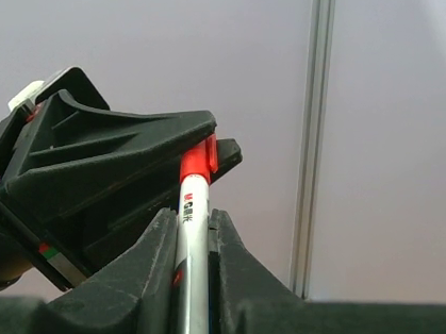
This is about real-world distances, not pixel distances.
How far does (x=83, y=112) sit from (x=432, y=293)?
0.730m

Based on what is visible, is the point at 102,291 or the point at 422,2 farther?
the point at 422,2

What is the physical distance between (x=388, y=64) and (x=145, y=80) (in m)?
0.414

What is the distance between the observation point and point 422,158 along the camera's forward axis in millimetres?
761

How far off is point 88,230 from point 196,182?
0.226 feet

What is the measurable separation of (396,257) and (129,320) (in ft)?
2.725

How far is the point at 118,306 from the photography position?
0.074 m

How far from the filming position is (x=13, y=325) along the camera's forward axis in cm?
3.6

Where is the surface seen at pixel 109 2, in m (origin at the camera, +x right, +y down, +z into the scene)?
(-0.167, -0.241, 0.662)

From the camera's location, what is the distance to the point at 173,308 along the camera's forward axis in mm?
99

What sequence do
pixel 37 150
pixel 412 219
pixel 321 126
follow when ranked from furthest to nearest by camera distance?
pixel 321 126, pixel 412 219, pixel 37 150

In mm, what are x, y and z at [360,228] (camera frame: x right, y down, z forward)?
(260, 116, 874)

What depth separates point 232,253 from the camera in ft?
0.345

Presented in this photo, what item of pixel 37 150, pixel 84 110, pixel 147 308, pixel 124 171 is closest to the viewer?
pixel 147 308

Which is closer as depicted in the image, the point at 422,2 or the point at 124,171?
the point at 124,171

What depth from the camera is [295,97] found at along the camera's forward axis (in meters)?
0.897

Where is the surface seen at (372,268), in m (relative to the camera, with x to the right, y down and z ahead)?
(0.279, 0.190, 0.863)

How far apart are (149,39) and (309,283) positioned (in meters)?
0.613

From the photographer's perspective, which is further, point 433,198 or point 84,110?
point 433,198

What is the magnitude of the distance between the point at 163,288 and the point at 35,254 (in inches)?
4.65

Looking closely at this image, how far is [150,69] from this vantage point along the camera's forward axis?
28.17 inches

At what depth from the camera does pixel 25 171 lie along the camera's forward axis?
173 millimetres

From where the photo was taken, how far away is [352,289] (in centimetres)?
90.5
